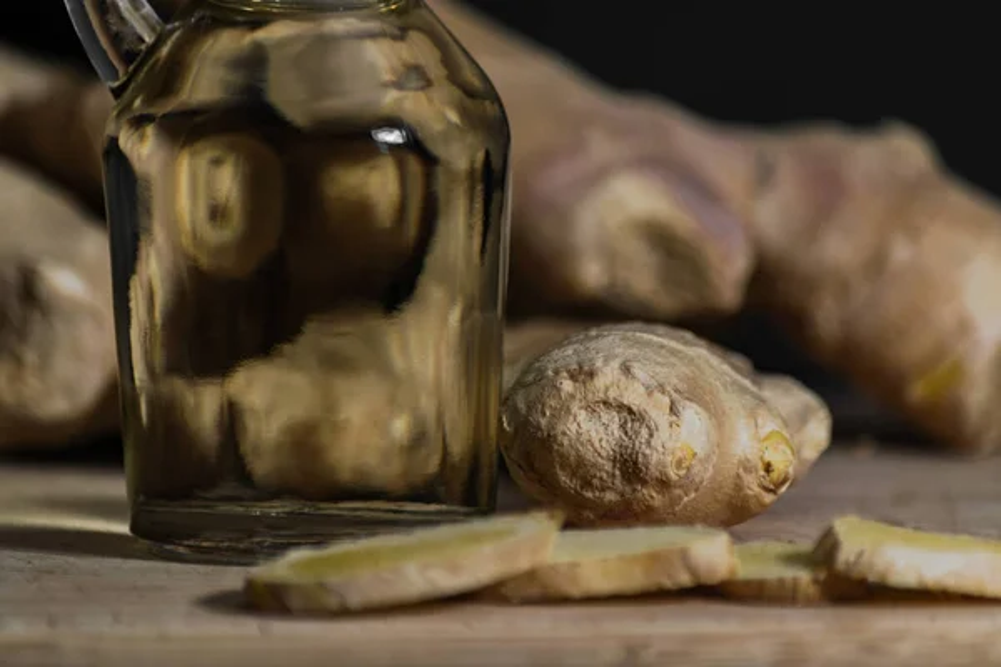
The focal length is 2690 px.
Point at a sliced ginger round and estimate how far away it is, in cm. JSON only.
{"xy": [404, 566], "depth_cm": 32.6}
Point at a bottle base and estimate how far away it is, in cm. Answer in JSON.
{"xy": [271, 527], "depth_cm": 36.2}
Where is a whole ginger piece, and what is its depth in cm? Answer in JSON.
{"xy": [771, 386], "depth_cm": 42.5}
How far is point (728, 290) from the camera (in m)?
0.461
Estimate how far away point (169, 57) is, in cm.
36.1
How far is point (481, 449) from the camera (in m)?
0.374
